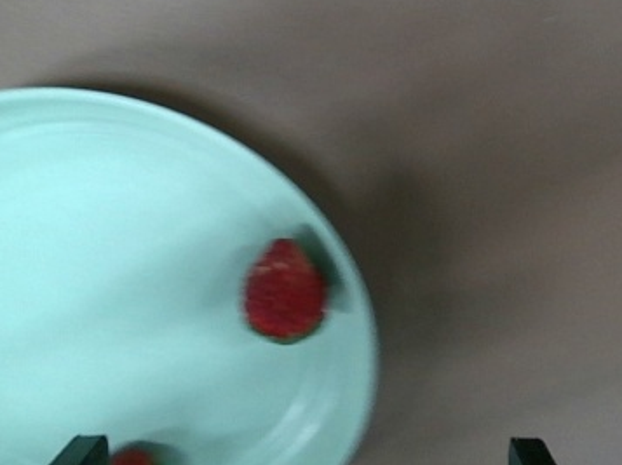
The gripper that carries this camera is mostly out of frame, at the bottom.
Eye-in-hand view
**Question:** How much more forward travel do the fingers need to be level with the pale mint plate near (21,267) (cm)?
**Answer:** 8.3 cm

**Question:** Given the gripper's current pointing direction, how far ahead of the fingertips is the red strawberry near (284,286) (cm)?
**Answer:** 6.4 cm

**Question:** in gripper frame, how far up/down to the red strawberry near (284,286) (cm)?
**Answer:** 2.7 cm up

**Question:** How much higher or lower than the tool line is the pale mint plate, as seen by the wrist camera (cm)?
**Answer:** 3.0 cm up

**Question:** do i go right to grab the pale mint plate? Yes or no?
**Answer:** No

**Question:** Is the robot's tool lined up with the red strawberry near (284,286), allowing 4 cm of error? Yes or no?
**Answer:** Yes

